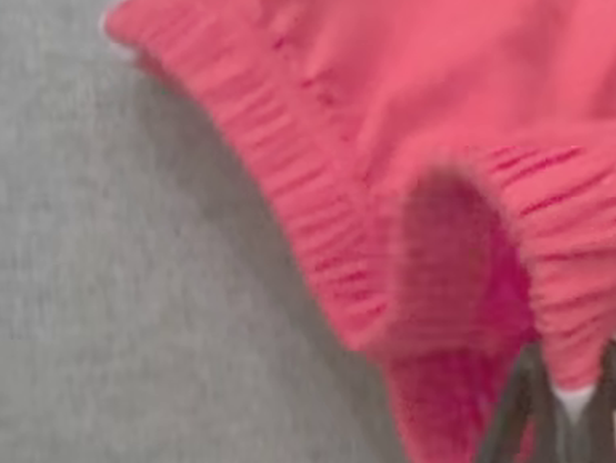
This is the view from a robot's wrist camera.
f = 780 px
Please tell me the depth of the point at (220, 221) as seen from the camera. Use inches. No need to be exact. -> Roughly 7 inches from the viewpoint.
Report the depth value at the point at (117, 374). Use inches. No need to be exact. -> About 7 inches.
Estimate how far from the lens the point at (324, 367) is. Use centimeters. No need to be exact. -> 17 centimeters.
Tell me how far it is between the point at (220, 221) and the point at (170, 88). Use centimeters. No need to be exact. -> About 4 centimeters.
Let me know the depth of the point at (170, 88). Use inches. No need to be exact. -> I'd say 8 inches.
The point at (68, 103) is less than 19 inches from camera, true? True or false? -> True
